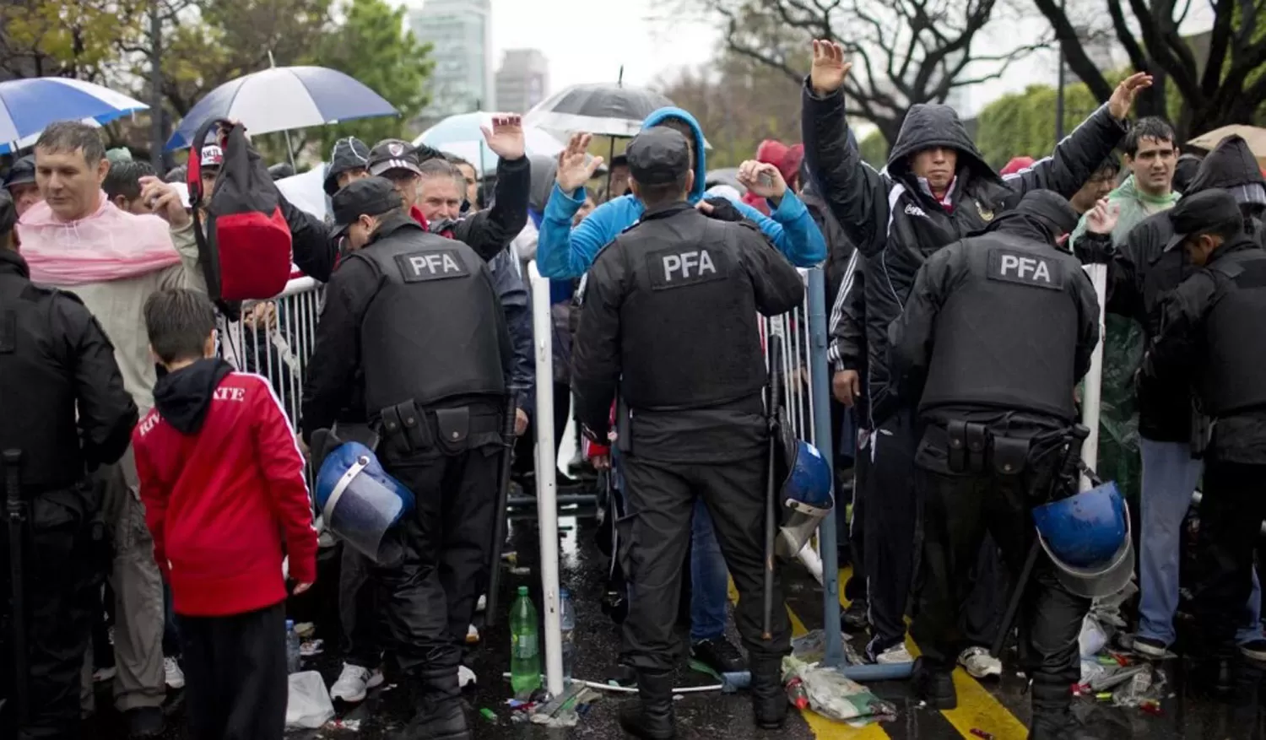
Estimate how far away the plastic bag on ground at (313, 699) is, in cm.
470.3
